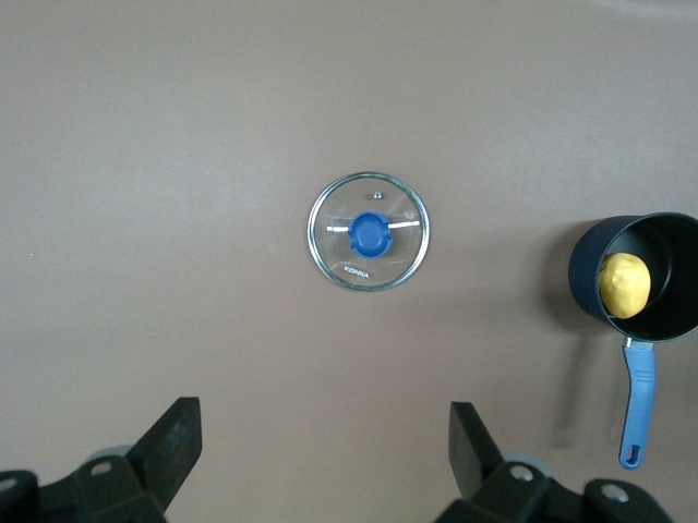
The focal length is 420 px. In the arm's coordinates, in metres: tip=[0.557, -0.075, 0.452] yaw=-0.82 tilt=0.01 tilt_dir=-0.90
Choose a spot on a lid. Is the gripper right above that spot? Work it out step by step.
Lid: at (369, 231)
Going straight down, the gripper lands at: (342, 281)
Gap right in the picture ~ 0.037 m
Gap up in the picture ~ 0.072 m
Picture right, in the arm's axes = (cos(yaw), sin(yaw)) = (cos(-0.82), sin(-0.82)) = (0.682, -0.731)
Picture up, in the arm's axes = (-sin(yaw), cos(yaw)) = (0.731, 0.682)
Move = gap right * picture right + gap up * picture up = 0.037 * (0.682, -0.731) + 0.072 * (0.731, 0.682) = (0.078, 0.022) m
New position = tip + move = (0.557, -0.075) + (0.078, 0.022) = (0.635, -0.053) m
Distance to move = sqrt(0.078**2 + 0.022**2) = 0.081 m
Lined up (within 0.02 m)? 0.081 >= 0.02, so no
